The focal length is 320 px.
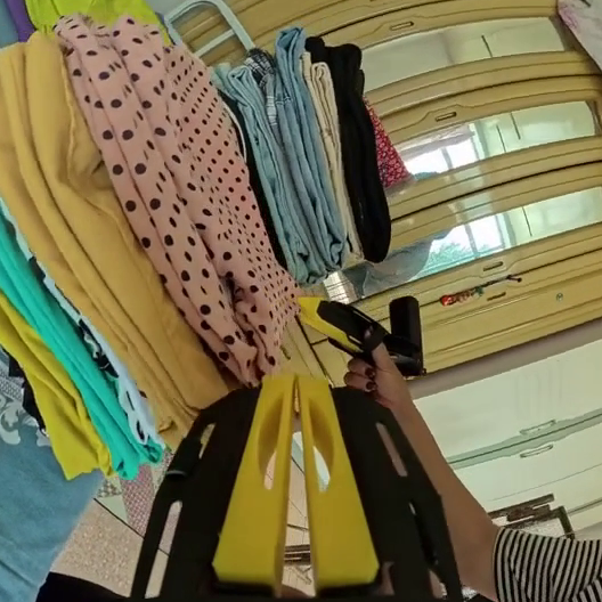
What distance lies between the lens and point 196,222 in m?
0.21

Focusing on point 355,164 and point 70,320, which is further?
point 355,164

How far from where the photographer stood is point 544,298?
0.99m

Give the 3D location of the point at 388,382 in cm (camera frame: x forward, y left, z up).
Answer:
(33.2, -9.5, -8.5)

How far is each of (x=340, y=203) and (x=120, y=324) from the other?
13.81 inches

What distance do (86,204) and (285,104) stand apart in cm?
31.7

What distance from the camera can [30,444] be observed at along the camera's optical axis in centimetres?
19.3

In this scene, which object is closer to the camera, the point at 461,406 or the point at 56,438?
the point at 56,438

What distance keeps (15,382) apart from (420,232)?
109.8cm

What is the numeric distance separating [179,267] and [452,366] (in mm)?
1298

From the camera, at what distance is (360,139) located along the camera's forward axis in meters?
0.41

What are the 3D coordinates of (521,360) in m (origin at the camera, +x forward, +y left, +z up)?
(1.071, -0.865, -0.184)

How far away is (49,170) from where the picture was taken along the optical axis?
0.14 m

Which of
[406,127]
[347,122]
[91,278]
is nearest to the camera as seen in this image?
[91,278]

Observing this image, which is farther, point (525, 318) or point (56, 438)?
point (525, 318)

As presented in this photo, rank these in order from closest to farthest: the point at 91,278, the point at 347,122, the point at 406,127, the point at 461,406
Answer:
1. the point at 91,278
2. the point at 347,122
3. the point at 406,127
4. the point at 461,406

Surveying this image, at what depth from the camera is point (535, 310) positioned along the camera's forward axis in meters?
1.02

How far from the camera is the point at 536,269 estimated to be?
37.82 inches

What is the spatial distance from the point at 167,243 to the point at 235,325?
61 mm

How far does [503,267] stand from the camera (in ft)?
3.29

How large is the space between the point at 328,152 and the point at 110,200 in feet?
1.04

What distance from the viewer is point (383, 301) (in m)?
1.20

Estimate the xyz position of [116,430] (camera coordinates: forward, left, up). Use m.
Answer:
(0.207, 0.143, -0.091)
